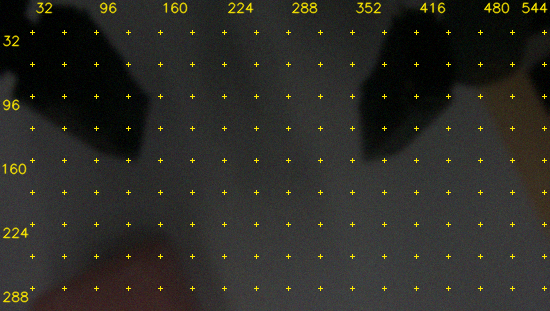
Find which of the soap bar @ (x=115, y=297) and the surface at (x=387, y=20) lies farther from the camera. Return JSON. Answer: {"estimate": "surface at (x=387, y=20)"}
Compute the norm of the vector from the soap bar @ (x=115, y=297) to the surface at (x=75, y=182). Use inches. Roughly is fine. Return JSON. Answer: {"estimate_in": 3}
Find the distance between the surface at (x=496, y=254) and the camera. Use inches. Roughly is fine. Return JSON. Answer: {"estimate_in": 6}
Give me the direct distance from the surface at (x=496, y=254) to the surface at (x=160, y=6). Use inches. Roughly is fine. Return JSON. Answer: {"estimate_in": 9}
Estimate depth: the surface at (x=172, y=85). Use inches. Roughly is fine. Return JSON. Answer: {"estimate_in": 6}
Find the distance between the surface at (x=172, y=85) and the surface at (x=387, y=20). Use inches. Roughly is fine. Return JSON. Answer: {"estimate_in": 5}
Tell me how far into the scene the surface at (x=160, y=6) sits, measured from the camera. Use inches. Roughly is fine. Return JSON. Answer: {"estimate_in": 7}
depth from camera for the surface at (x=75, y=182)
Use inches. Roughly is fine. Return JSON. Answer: {"estimate_in": 6}
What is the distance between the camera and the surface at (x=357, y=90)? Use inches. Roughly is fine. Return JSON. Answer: {"estimate_in": 6}
